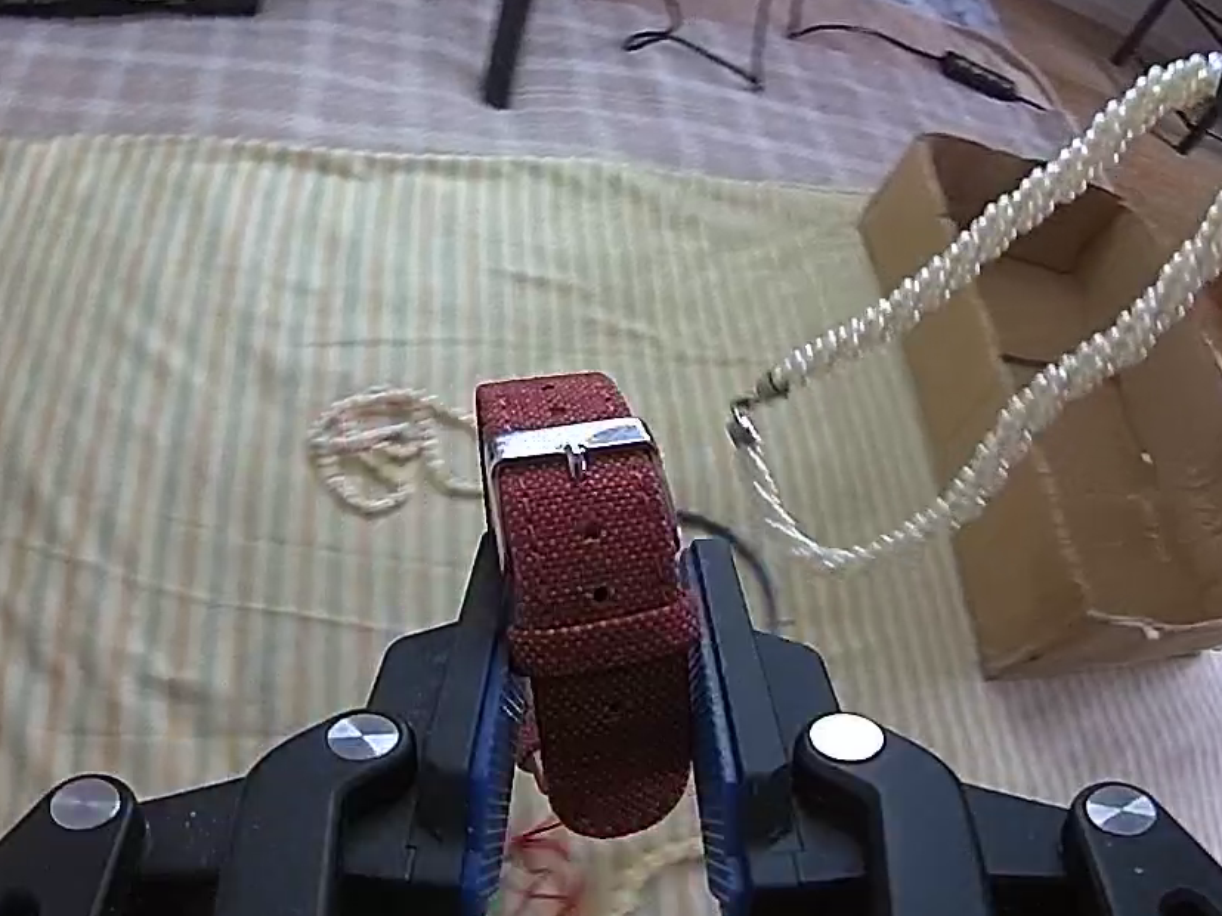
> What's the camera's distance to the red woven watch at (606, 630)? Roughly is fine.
9 centimetres
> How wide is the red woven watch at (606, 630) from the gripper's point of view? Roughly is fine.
2 centimetres
